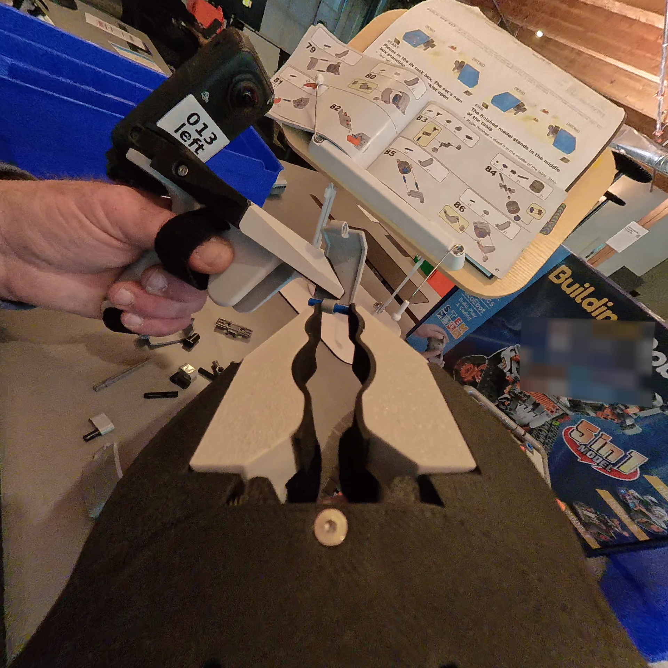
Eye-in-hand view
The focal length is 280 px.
<question>How far away from the viewer does the point at 486,190 sit (cm)?</question>
<answer>29.9 cm.</answer>
<question>Using depth, how far is the point at 256,428 from the point at 357,352 (cm)?</question>
<answer>4.8 cm.</answer>
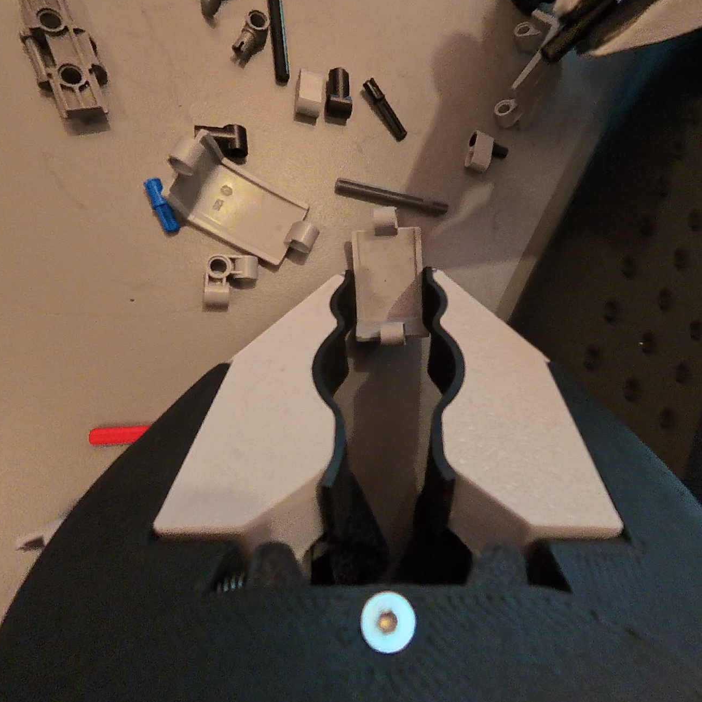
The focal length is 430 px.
<question>How far away from the viewer does the point at 654,402 sit (cm)?</question>
<answer>16.5 cm.</answer>
<question>Using depth, how far is the point at 654,402 from the point at 13,318 (cm)?</question>
<answer>21.9 cm.</answer>
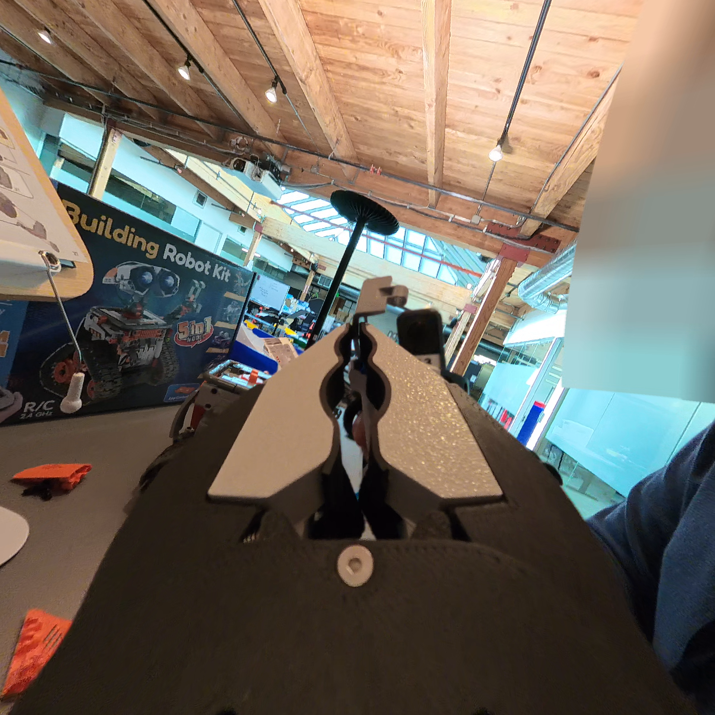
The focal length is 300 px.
<question>How far away from the viewer does the point at 155,668 sit (cm)?</question>
<answer>3.9 cm.</answer>
<question>Using depth, how far is the point at 207,141 from the point at 541,492 (cm)?</question>
<answer>594.5 cm.</answer>
